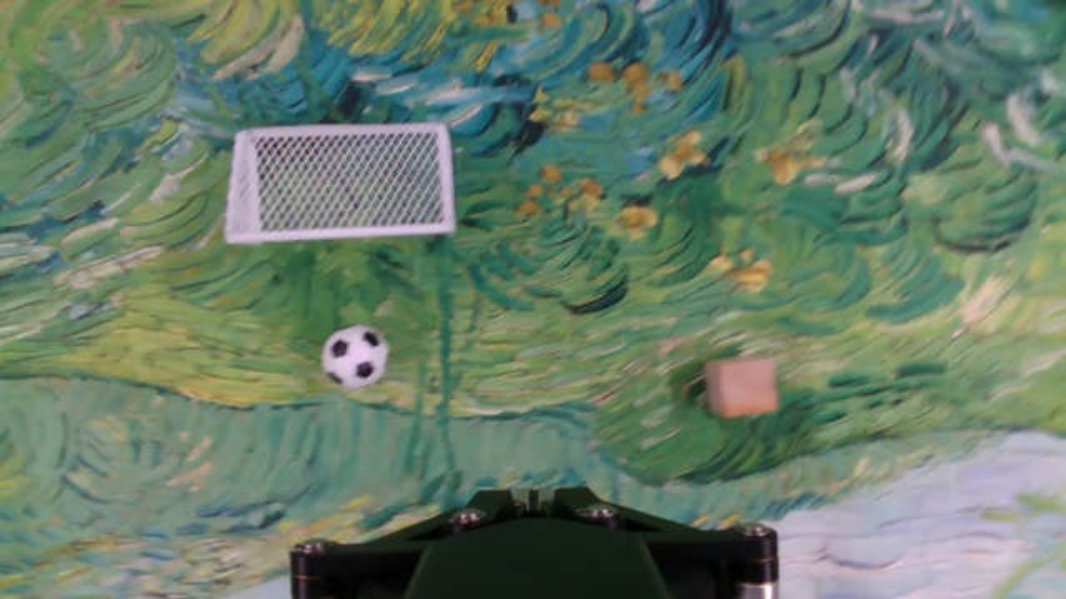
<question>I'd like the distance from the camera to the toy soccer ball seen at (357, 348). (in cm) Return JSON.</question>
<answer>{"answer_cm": 41.2}</answer>
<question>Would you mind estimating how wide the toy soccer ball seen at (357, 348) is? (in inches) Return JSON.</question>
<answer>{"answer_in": 1.4}</answer>
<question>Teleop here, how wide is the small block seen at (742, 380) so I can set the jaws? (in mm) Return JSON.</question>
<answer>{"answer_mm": 39}</answer>
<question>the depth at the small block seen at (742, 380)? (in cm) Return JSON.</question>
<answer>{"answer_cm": 43.1}</answer>
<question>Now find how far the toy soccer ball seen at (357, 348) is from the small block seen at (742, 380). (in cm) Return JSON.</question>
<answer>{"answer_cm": 21.7}</answer>
